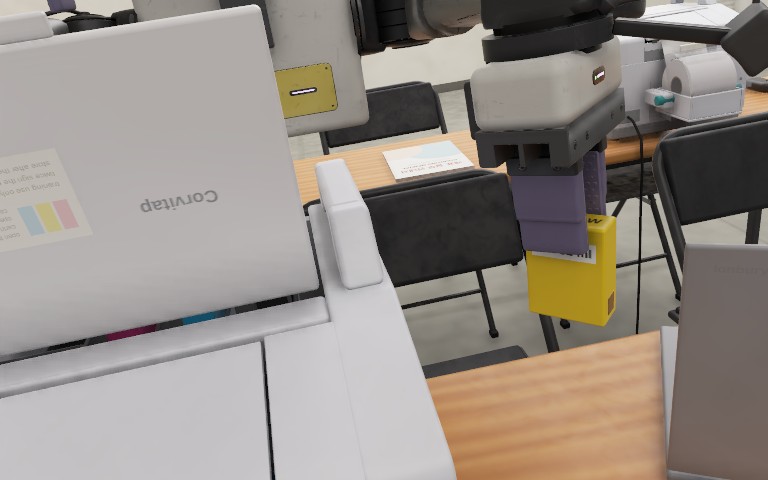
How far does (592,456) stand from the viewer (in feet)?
1.843

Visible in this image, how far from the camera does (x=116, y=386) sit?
316mm

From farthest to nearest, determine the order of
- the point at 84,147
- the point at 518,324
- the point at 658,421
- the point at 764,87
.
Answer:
1. the point at 518,324
2. the point at 764,87
3. the point at 658,421
4. the point at 84,147

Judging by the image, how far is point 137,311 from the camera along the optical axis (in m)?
0.346

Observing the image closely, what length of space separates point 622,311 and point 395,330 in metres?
1.922

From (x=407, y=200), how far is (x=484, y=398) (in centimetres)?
49.3

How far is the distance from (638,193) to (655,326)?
633 millimetres

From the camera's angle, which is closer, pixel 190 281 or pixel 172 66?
pixel 172 66

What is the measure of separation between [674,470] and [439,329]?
1.614 m

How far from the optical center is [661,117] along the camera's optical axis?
4.635 feet

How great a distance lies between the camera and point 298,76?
34.58 inches

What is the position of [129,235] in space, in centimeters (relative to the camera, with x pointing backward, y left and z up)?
(-32.0, 13.7, 0.2)

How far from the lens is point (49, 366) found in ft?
1.089

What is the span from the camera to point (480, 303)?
224.1cm

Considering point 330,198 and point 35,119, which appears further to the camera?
point 330,198

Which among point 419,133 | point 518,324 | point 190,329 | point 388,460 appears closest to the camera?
point 388,460

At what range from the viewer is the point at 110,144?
29.2 cm

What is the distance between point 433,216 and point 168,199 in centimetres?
79.6

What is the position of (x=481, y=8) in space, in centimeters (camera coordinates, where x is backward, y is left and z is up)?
(-32.2, -5.3, 12.5)

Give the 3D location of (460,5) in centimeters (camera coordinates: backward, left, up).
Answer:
(-74.0, -9.5, 29.2)

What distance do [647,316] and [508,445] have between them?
1.614 metres

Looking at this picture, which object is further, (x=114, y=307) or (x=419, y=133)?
(x=419, y=133)

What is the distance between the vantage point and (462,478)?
0.560m
